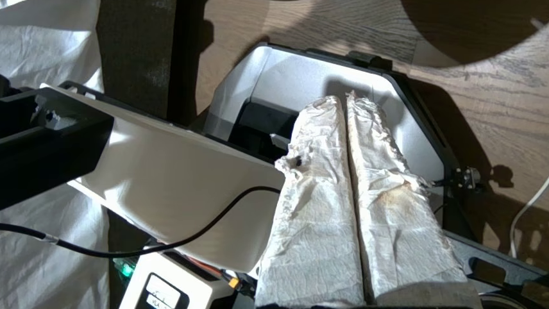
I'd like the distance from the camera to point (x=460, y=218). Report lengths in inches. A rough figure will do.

Roughly 24 inches from the viewpoint.

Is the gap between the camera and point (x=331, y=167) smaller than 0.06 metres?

no

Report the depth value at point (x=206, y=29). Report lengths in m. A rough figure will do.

The camera is 1.09 metres from point (x=206, y=29).

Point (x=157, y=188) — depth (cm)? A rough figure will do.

Roughly 34 centimetres from the viewpoint.

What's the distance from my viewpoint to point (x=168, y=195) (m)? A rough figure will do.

0.35 metres from the camera.

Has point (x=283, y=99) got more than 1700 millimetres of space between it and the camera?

no

